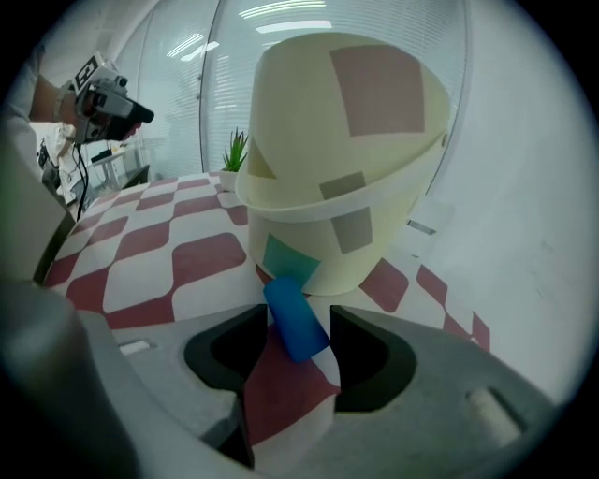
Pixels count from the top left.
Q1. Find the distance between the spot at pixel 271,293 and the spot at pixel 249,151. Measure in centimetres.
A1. 11.8 centimetres

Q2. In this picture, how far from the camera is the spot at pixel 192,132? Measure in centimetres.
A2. 55.3 centimetres

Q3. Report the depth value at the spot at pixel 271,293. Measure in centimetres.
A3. 12.0 centimetres

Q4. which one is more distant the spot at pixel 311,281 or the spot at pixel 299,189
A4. The spot at pixel 311,281

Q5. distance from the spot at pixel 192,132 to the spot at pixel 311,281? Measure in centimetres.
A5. 96.1 centimetres

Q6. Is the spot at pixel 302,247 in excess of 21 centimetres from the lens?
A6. No

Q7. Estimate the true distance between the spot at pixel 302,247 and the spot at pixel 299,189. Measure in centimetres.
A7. 4.1 centimetres

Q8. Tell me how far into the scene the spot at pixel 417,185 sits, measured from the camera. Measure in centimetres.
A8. 7.1 centimetres

